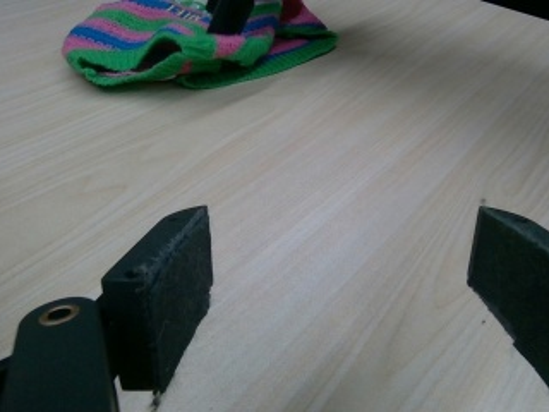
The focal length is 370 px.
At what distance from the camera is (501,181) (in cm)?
21.6

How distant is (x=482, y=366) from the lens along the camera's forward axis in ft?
0.474

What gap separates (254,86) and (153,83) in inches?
3.04

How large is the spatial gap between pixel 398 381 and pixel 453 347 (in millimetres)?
29

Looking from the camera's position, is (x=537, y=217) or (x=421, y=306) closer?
(x=421, y=306)

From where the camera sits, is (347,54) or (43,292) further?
(347,54)

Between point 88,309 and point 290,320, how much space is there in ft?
0.350

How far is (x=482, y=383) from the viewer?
140mm

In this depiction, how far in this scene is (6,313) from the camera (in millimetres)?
169

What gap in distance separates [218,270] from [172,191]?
0.061m

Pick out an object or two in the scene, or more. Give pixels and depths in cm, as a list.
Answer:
- striped knitted garment (194,38): 26.9 cm

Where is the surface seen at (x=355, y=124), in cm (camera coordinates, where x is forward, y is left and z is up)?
(25.6, -5.7, 5.7)

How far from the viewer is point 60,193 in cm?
21.7

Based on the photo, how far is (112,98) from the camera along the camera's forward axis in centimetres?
28.0

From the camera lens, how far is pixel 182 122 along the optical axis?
0.260m

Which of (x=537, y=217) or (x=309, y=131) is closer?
(x=537, y=217)

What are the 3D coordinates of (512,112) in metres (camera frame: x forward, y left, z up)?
(0.265, -0.180, 0.071)

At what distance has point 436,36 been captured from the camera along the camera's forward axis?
0.351 metres
